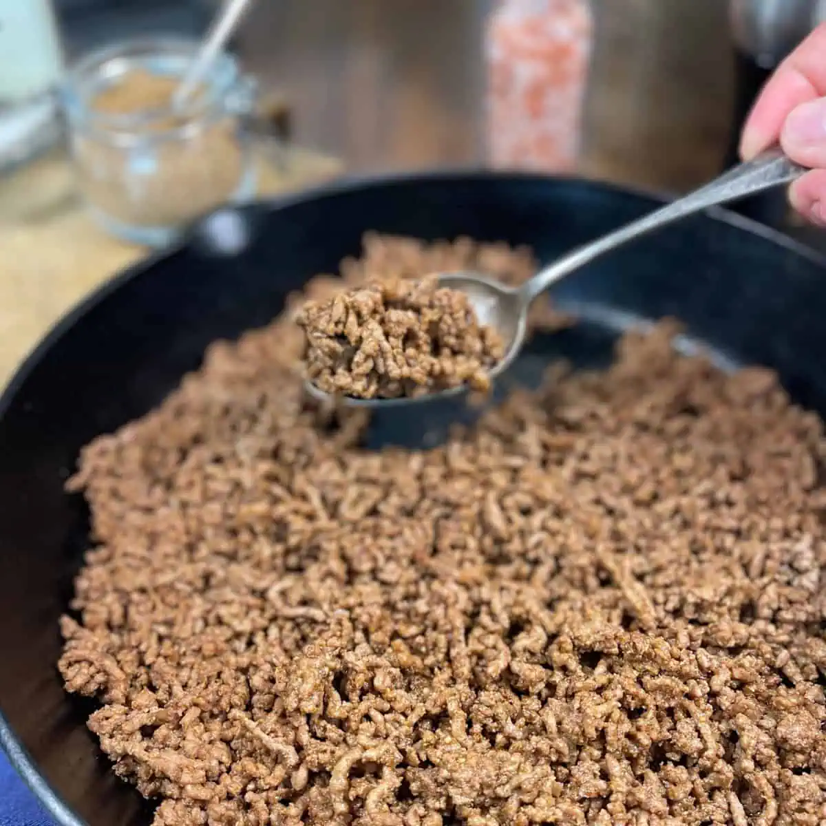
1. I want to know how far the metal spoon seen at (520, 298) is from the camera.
It's about 41.0 cm away.
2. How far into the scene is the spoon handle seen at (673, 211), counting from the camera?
It's about 38.7 cm away.
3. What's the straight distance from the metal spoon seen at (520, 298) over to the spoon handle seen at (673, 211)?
Roughly 5.2 cm.
